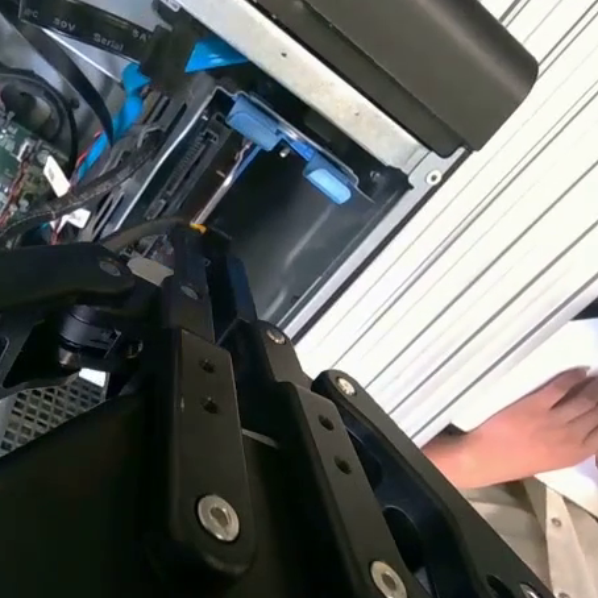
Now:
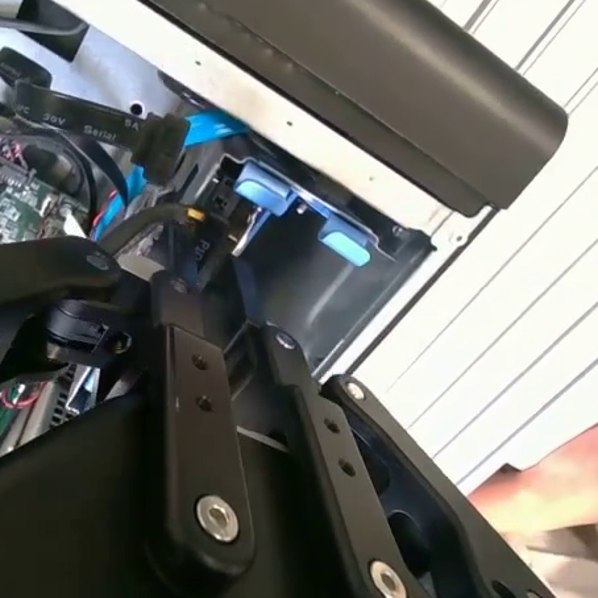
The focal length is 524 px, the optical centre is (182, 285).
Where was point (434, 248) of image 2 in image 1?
[410, 186]
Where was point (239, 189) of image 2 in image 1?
[230, 121]
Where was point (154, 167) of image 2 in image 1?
[163, 77]
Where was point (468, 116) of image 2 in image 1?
[449, 57]
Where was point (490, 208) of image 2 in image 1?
[464, 149]
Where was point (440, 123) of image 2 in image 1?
[424, 62]
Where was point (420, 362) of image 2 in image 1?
[381, 322]
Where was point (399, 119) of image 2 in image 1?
[387, 55]
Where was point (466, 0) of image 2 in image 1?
out of view
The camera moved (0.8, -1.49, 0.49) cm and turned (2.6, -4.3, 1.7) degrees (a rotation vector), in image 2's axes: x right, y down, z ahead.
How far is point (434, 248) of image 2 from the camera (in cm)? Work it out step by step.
In image 1: (410, 186)
Lens distortion: small
Without the rotation = (410, 186) rotated by (-2.6, 4.3, -1.7) degrees = (454, 200)
Shift in y = 200 - 248 = -48 px
Pixels from centre = 200 - 285 = -85 px
Depth = (focal length * move down - pixels from centre * move ahead) / shift = (524 * (-1.49) - (-85) * 0.49) / (-48) = (-780.76 - (-41.65)) / (-48) = -739.11 / (-48) = 15.4 cm
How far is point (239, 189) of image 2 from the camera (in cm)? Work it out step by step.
In image 1: (230, 121)
Lens distortion: small
Without the rotation = (230, 121) rotated by (-2.6, 4.3, -1.7) degrees = (265, 143)
Shift in y = 143 - 189 = -46 px
Pixels from centre = 143 - 285 = -142 px
Depth = (focal length * move down - pixels from centre * move ahead) / shift = (524 * (-1.49) - (-142) * 0.49) / (-46) = (-780.76 - (-69.58)) / (-46) = -711.18 / (-46) = 15.5 cm
